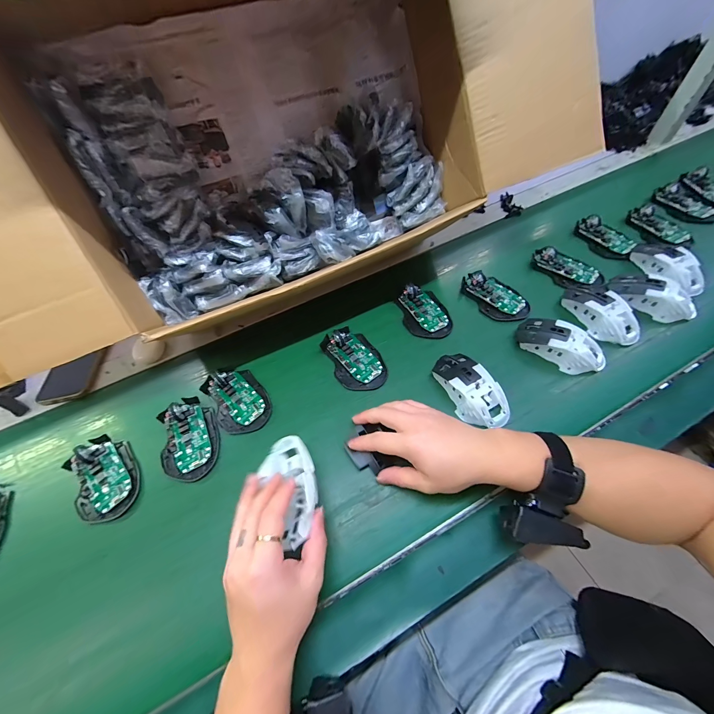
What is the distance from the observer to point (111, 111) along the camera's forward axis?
1.162 ft

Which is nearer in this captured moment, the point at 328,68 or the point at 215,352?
the point at 328,68

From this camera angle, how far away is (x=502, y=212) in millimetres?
638

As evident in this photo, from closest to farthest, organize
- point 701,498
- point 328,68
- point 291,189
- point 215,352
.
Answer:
point 701,498, point 291,189, point 328,68, point 215,352

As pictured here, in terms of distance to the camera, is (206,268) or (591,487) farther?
(206,268)

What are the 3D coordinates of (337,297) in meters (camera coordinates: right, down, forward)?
(-0.050, -0.150, 0.758)

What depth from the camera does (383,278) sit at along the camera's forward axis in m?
0.74

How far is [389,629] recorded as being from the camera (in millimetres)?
288

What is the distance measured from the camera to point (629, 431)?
0.37 metres

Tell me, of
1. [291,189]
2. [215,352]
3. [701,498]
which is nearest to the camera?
[701,498]

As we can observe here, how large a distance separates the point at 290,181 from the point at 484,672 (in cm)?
66.4

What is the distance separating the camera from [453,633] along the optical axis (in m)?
0.39

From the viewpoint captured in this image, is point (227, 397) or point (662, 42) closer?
point (227, 397)

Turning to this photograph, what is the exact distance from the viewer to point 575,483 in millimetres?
285

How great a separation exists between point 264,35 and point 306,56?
60 millimetres

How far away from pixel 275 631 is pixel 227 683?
2.19 inches

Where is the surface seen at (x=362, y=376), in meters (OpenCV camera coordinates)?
(0.008, 0.029, 0.436)

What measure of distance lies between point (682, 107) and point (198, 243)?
1064 mm

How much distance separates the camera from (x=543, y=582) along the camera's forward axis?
429 millimetres

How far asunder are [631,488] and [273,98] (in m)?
0.67

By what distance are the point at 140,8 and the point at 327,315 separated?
0.54 m

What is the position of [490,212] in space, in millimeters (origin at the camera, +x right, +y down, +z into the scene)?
(283, -307, 638)

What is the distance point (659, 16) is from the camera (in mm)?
752
